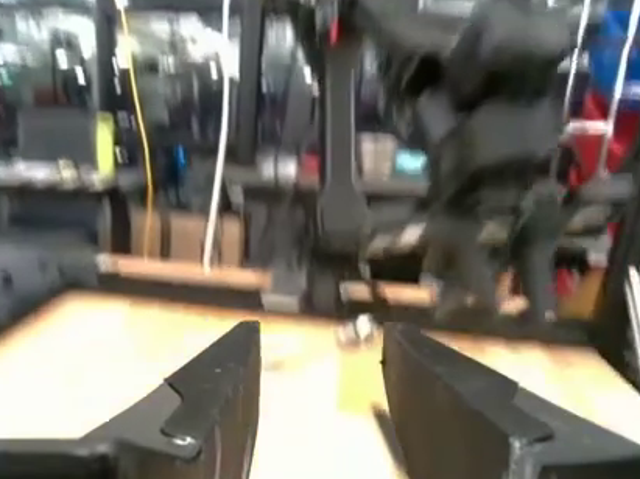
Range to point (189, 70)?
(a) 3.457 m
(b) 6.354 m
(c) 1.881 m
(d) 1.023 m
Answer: a
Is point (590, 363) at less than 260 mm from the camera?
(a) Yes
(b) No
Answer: b
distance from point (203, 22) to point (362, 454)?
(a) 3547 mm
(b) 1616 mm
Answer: a
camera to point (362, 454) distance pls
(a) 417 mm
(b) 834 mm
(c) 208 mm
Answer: a
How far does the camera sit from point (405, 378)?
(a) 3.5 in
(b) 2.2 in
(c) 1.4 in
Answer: a
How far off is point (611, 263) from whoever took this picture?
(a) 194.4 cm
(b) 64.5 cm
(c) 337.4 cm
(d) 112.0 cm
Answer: b
